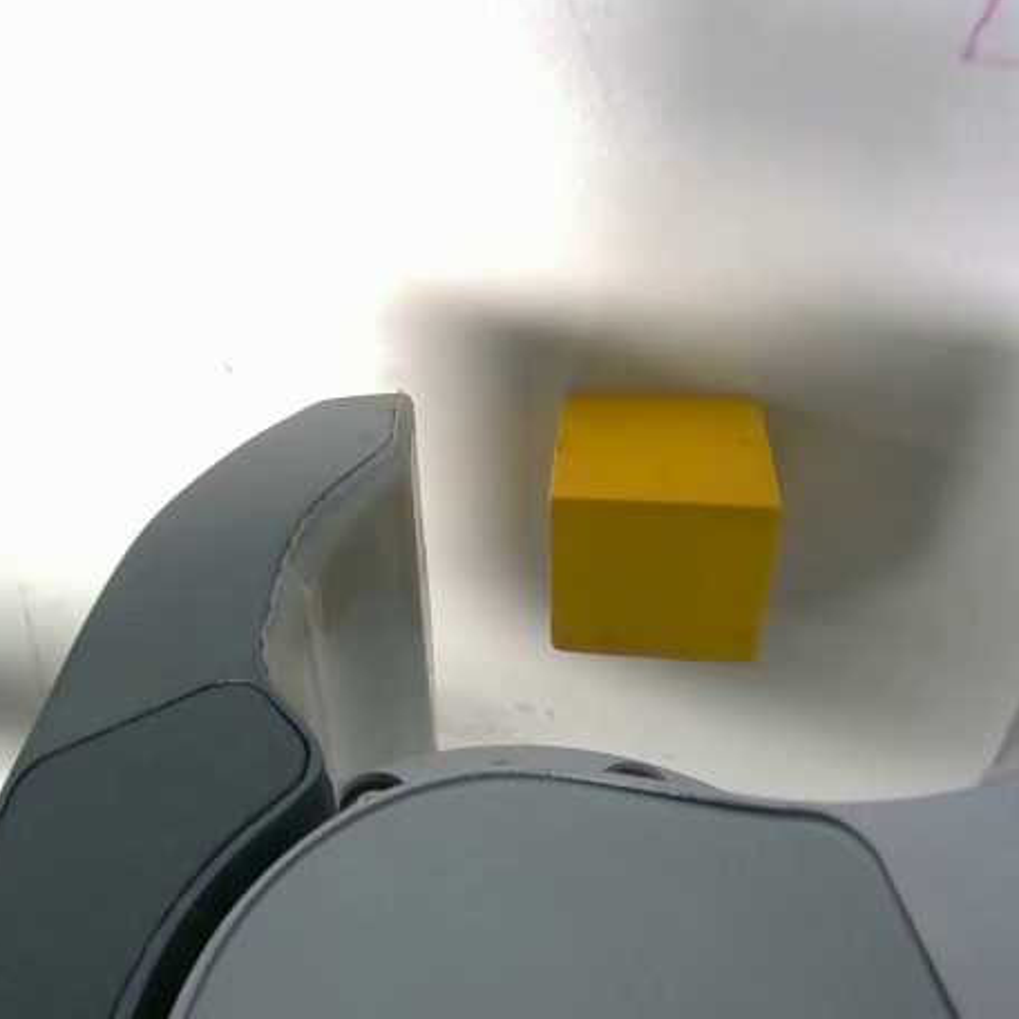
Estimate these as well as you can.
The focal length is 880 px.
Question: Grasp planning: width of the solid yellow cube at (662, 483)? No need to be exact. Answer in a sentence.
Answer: I'd say 40 millimetres.

